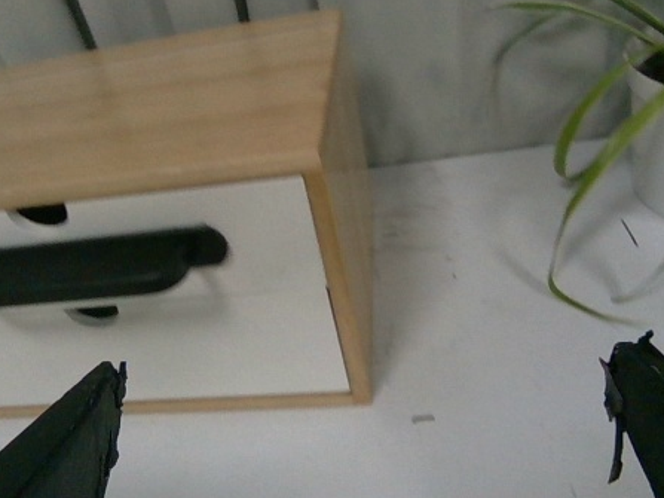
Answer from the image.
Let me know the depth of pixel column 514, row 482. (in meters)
0.359
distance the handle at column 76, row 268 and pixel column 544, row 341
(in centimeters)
31.9
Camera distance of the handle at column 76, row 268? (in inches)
12.5
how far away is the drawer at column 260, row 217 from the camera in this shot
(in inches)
12.2
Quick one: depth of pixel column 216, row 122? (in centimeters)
33.8
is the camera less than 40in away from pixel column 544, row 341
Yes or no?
yes
